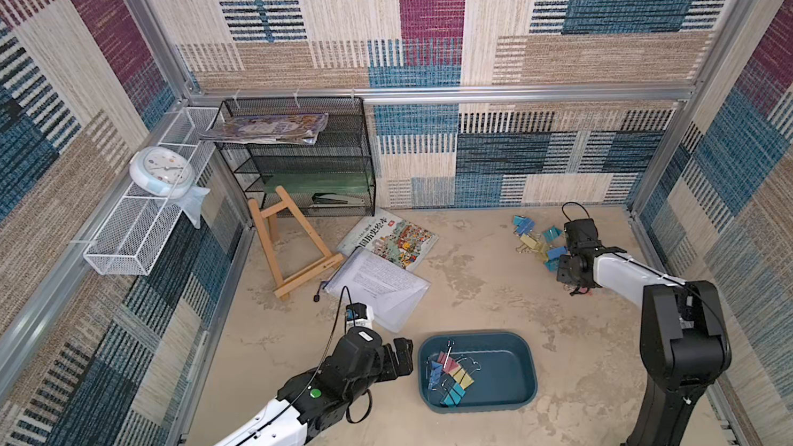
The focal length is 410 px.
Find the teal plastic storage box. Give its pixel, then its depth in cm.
(510, 384), 89.3 cm
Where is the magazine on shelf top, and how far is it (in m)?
(305, 128), 0.883 m
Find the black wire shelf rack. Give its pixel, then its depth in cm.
(336, 169), 113.9 cm
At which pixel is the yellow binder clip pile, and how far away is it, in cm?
(528, 244), 113.3 cm
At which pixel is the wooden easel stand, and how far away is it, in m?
(331, 260), 1.050 m
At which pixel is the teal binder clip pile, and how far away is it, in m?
(553, 232), 1.106 m
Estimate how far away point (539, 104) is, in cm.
100.9
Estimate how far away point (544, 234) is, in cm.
115.3
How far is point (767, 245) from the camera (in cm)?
79.2
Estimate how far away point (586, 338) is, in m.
0.962
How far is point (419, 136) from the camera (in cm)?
107.5
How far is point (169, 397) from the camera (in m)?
0.877
